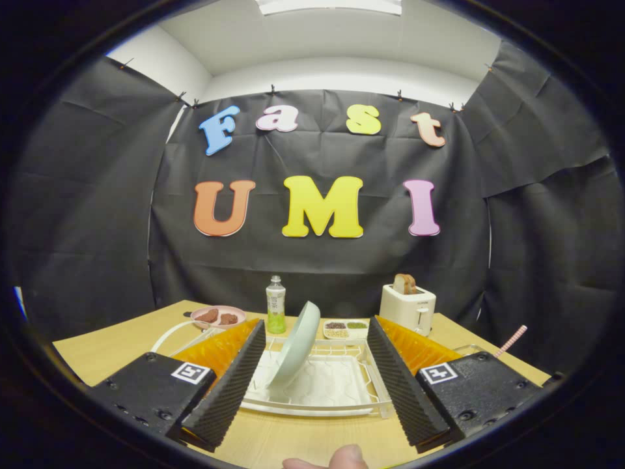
The white toaster @ 407,307 lies at a distance from the surface at 213,234 of about 81 cm.
The camera sees the surface at 430,333 at a depth of 52 cm.
Measured from the camera, the white toaster @ 407,307 is 50 cm away.
Checking the pink dish @ 222,319 against the surface at 271,355, the farther from the camera turns out to be the pink dish @ 222,319.
